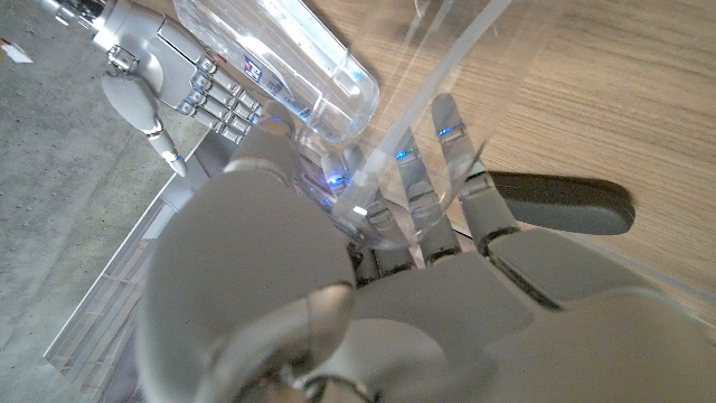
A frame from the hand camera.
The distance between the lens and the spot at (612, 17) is 128 mm.
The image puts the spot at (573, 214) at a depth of 247 mm.
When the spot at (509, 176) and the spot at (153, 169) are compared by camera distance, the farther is the spot at (153, 169).
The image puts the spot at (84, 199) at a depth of 680 mm.
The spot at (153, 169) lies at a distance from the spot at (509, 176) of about 977 mm.
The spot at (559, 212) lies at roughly 255 mm from the camera.
